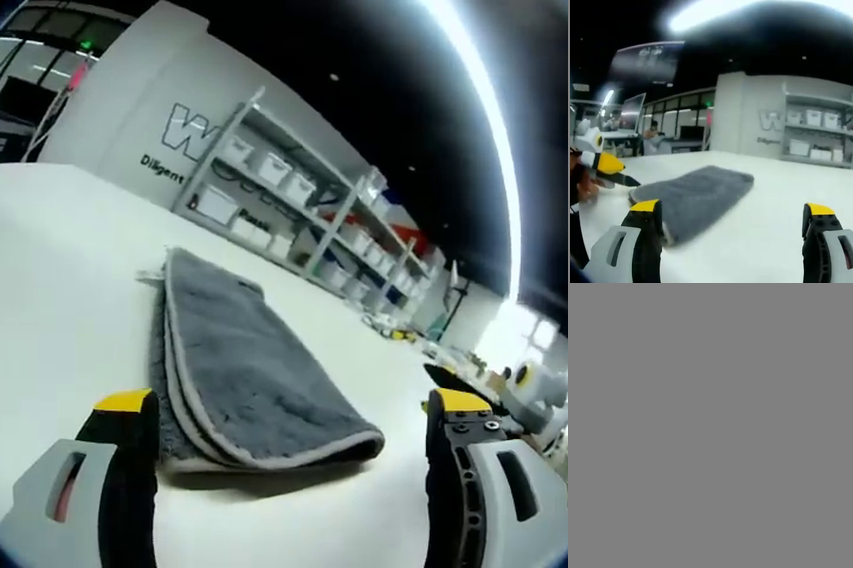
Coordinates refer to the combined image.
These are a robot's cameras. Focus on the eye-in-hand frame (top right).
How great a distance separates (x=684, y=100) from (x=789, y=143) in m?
3.81

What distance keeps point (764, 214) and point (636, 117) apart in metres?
0.79

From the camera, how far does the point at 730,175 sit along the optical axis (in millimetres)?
385

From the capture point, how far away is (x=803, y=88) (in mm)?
2018

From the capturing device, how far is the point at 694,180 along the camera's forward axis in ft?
1.09

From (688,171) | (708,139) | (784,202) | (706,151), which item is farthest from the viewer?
(708,139)

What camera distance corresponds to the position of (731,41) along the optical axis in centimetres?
208.7

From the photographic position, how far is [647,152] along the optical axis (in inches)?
101.53

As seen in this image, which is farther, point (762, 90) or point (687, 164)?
point (762, 90)

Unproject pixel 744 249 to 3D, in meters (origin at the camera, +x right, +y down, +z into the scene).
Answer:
(0.039, 0.148, 0.120)

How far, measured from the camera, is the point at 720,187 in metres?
0.30

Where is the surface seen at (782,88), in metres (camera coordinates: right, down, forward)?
(1.519, -1.209, 2.254)

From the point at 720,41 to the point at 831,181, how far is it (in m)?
3.10

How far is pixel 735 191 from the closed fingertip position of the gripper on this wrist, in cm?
18.5

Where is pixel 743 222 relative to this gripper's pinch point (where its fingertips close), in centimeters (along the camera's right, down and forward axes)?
(2.4, 8.7, 6.2)

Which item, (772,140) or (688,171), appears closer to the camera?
(688,171)

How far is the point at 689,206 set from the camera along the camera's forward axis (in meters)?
0.21

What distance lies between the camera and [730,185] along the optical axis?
0.32m

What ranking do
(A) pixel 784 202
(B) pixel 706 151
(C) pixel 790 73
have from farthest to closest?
(C) pixel 790 73 → (B) pixel 706 151 → (A) pixel 784 202

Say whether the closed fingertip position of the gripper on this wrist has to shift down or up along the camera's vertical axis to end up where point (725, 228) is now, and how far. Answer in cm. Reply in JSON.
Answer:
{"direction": "down", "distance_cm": 8.5}

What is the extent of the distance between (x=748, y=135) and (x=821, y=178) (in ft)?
7.45

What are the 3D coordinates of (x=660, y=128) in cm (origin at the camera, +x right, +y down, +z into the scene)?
(-215.1, -54.3, 500.2)

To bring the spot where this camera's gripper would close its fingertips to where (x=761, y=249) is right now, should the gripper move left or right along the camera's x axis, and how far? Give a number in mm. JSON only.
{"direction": "right", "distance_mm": 34}

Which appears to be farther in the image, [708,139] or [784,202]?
[708,139]

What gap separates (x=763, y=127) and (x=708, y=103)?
2090mm

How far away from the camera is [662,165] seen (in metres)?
0.55

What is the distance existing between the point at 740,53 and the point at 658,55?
2.66 m
